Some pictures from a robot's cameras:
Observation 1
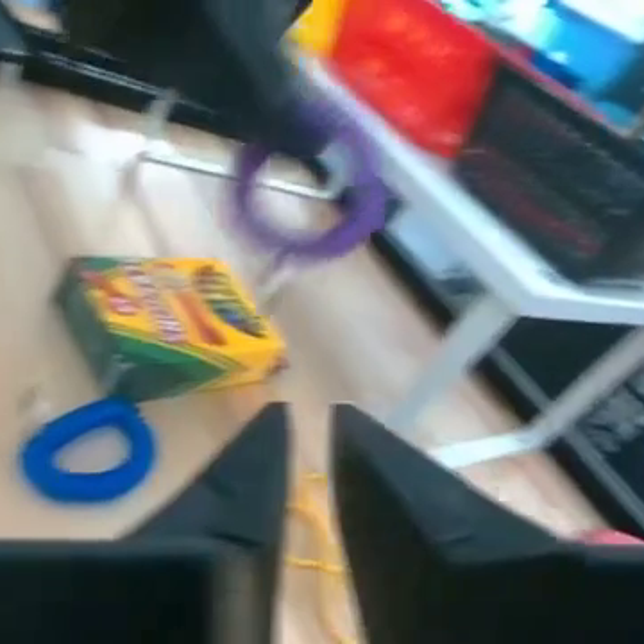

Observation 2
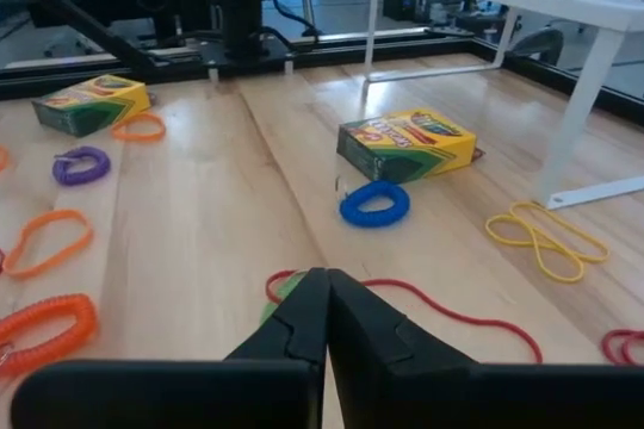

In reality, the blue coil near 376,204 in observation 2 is fifty-one millimetres wide.
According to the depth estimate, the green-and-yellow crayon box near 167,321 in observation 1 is two hundred seventy-four millimetres from the camera.
